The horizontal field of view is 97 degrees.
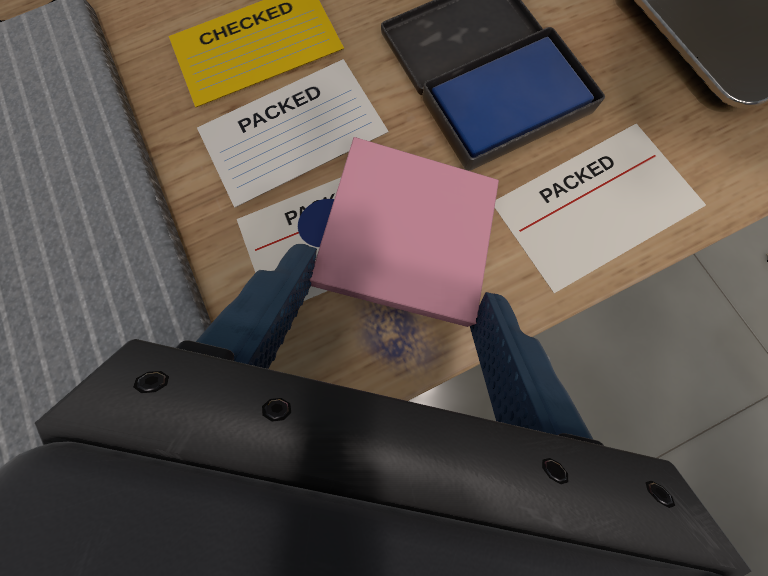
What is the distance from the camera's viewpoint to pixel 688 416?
94.3 cm

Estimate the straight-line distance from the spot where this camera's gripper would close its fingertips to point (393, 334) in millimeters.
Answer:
78

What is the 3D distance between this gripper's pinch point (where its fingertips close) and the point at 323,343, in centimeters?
9.3

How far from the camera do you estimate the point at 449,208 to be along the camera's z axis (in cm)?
16.4

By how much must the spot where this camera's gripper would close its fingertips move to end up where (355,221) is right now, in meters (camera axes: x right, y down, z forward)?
(-0.019, -0.031, 0.002)

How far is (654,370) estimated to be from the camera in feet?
3.190

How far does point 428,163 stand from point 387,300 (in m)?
0.073

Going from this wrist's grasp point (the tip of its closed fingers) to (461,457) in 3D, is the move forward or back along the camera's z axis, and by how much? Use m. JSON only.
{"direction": "back", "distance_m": 0.094}

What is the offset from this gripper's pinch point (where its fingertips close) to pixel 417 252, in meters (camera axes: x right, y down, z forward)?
(0.009, -0.017, 0.003)

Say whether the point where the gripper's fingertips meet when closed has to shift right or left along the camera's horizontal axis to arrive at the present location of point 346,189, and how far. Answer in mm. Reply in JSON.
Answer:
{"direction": "left", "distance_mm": 23}

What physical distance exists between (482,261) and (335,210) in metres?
0.072

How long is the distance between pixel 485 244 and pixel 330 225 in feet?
0.241

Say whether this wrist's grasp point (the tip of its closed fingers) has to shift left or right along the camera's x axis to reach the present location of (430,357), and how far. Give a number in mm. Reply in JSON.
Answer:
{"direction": "right", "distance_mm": 24}

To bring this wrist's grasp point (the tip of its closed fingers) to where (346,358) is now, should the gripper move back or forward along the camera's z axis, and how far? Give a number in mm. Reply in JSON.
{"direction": "forward", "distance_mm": 69}

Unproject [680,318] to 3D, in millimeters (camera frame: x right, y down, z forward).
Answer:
(877, 90, 1002)

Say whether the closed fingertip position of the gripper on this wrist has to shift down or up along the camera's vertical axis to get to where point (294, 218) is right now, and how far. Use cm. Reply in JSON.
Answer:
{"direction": "up", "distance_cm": 5.0}

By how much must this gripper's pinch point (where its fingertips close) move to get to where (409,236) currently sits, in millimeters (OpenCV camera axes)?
(6, -24, 4)

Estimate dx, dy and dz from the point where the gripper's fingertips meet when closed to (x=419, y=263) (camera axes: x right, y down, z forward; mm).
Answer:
(10, -11, 2)

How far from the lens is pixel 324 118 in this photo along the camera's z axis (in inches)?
10.21

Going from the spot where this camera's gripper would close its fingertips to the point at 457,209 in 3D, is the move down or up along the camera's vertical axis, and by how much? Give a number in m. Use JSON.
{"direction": "up", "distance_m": 0.038}
